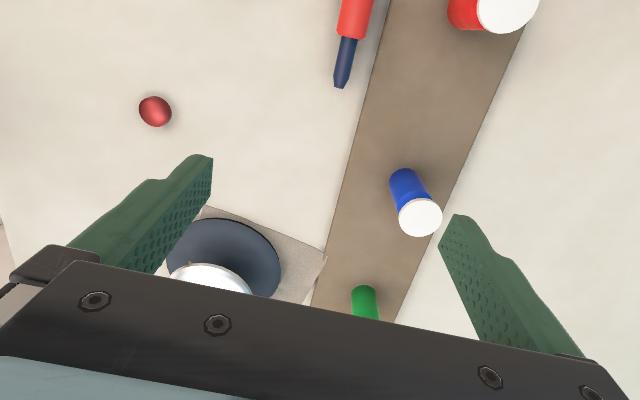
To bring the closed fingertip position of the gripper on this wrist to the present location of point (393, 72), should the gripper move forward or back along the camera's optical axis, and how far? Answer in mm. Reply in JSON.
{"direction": "forward", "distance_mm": 177}

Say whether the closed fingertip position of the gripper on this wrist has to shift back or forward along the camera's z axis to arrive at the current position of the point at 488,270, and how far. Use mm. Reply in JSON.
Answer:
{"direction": "back", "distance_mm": 35}

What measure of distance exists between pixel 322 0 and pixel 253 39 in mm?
76

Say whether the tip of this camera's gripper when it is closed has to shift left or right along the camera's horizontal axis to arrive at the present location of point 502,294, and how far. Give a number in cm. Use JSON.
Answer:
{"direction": "right", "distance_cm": 5.4}

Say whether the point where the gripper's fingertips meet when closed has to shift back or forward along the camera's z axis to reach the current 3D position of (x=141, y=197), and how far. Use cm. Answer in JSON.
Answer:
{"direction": "back", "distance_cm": 4.8}

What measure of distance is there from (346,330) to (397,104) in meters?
0.32

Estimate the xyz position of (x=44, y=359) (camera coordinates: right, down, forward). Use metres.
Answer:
(-0.039, 0.023, 0.046)

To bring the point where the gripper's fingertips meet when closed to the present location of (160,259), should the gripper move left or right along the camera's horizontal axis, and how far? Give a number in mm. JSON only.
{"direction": "left", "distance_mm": 57}

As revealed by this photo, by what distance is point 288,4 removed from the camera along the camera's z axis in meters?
0.31

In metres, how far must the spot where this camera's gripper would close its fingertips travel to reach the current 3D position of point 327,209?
0.26

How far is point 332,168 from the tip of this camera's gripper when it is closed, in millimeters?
239

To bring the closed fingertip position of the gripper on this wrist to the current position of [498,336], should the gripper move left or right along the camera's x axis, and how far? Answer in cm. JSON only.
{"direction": "right", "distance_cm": 5.1}

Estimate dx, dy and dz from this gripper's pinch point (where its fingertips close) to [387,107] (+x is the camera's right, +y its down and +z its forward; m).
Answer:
(0.066, -0.099, 0.193)

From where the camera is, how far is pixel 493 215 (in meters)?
0.41

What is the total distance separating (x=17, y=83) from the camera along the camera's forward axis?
1.171ft

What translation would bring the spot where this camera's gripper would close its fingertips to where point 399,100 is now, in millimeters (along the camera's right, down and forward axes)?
(77, -106, 189)

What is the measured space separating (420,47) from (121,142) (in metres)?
0.35

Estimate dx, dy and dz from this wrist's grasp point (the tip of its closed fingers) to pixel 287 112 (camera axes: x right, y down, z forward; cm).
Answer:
(-4.1, -9.8, 20.7)

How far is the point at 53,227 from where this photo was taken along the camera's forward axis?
0.44 m

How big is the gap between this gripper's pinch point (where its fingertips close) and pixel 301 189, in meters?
0.25
